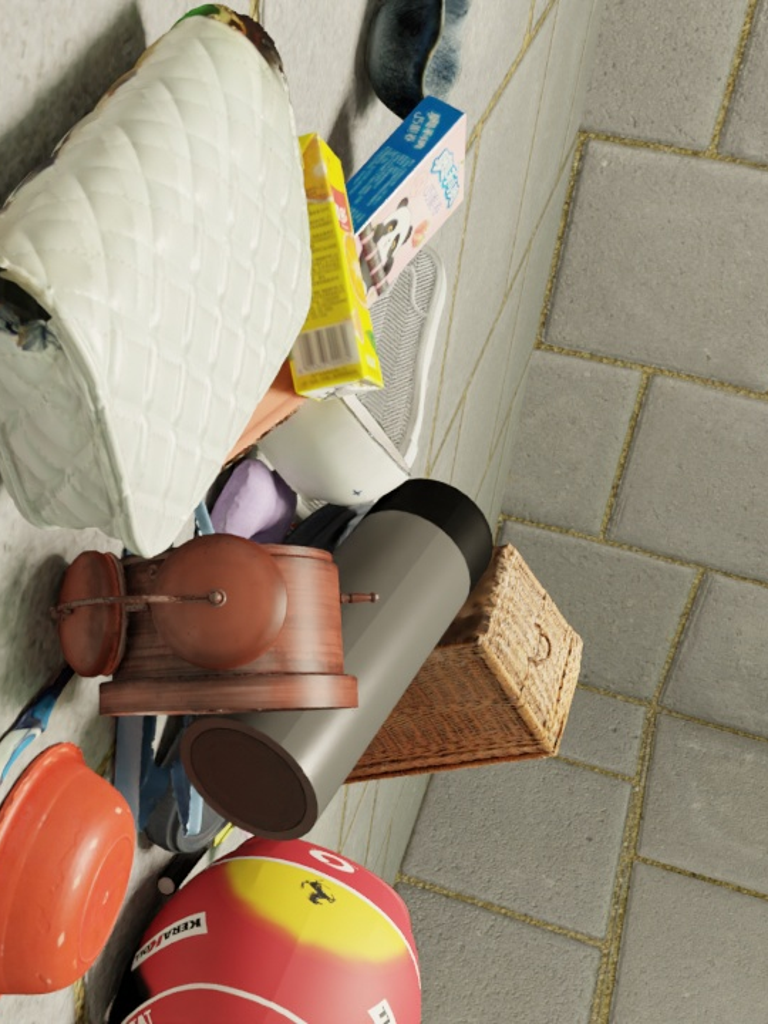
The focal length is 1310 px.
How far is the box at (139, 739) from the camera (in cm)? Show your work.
Edges: (199, 505), (194, 837)
Real size parallel to the image plane ~ 18.5 cm
Apparent size = sqrt((199 - 194)**2 + (837 - 505)**2) = 332 px
Distance = focal length * real size / apparent size = 1310 * 18.5 / 332 = 73.0 cm
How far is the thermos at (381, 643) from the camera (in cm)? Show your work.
Edges: (473, 500), (217, 814)
Real size parallel to the image plane ~ 23.4 cm
Apparent size = sqrt((473 - 217)**2 + (814 - 500)**2) = 405 px
Distance = focal length * real size / apparent size = 1310 * 23.4 / 405 = 75.7 cm
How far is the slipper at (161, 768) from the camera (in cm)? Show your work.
Edges: (323, 506), (176, 850)
Real size parallel to the image plane ~ 24.2 cm
Apparent size = sqrt((323 - 176)**2 + (850 - 506)**2) = 374 px
Distance = focal length * real size / apparent size = 1310 * 24.2 / 374 = 84.8 cm
